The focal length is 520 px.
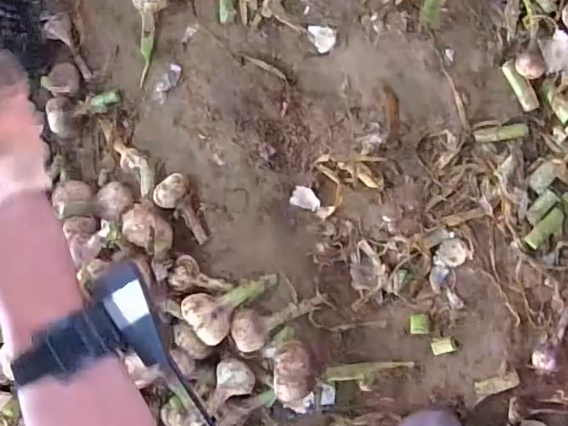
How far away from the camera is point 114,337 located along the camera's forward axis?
32.5cm

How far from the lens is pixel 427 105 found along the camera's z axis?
479 mm

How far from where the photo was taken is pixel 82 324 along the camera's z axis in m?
0.309

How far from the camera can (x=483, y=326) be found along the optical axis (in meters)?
0.478

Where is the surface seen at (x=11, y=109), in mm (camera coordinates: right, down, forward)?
(-190, -70, 321)

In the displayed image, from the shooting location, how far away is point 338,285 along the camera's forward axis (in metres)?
0.537

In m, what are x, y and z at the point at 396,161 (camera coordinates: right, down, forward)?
(0.109, -0.049, 0.494)

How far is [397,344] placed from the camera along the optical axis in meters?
0.517

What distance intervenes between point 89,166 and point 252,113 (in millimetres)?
252

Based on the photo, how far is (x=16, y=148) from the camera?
30.8 cm

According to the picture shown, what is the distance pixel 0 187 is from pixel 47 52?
0.412 meters

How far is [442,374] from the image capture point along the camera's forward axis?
0.500 m

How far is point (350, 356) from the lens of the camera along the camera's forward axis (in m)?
0.538

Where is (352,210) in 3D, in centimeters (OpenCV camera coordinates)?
(6.8, -0.3, 52.0)
